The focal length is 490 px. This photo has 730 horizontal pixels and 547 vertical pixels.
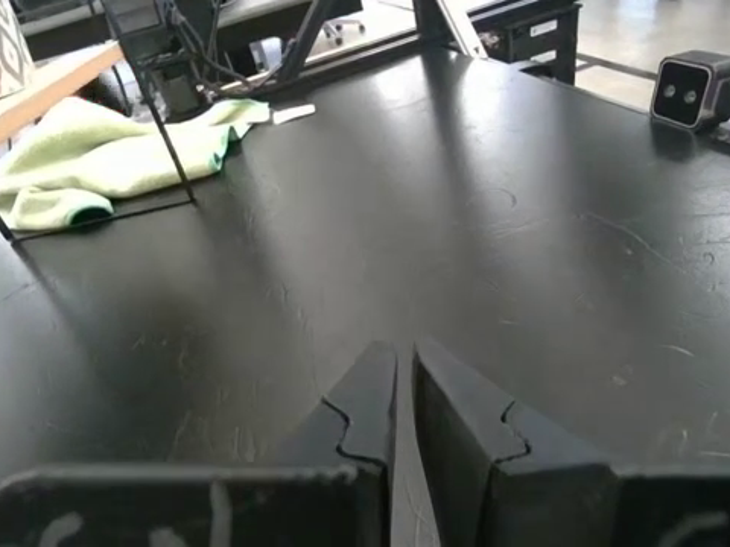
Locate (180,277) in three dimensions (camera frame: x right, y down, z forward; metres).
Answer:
(-0.141, 0.003, 0.373)

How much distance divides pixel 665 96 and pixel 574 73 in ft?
1.605

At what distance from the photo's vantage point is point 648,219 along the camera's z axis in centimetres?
29.8

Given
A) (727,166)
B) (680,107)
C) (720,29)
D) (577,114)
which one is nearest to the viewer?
(727,166)

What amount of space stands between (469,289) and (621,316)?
0.264 ft

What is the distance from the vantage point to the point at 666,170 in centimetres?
33.4

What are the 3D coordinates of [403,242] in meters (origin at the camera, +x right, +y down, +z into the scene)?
(0.027, -0.021, 0.342)

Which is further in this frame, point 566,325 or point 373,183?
point 373,183

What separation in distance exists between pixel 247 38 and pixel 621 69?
2.605 m

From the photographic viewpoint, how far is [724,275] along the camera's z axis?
0.821ft

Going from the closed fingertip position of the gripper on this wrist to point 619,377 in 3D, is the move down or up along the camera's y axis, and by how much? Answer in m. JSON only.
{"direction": "down", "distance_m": 0.025}

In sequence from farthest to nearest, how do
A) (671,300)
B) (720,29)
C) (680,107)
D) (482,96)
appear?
(720,29), (482,96), (680,107), (671,300)

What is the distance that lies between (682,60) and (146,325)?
426 millimetres

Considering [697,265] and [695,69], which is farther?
[695,69]

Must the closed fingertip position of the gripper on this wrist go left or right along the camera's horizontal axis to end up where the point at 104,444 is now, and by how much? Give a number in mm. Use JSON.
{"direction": "left", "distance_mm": 148}

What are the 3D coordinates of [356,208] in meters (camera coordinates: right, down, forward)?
(-0.007, -0.051, 0.394)

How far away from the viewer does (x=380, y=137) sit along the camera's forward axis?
49.7 centimetres

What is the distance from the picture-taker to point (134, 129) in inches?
22.91

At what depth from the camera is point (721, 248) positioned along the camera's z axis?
0.265 m

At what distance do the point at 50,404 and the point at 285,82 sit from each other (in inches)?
21.08

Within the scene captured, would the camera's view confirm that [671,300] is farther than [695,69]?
No

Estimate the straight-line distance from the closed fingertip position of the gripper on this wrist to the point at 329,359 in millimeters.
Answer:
165

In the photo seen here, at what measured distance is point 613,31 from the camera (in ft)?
11.118

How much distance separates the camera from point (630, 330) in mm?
234

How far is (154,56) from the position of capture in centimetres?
60.5

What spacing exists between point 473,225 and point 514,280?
0.066 metres

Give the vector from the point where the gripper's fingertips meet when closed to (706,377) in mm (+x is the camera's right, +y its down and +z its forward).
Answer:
(132, 23, 93)
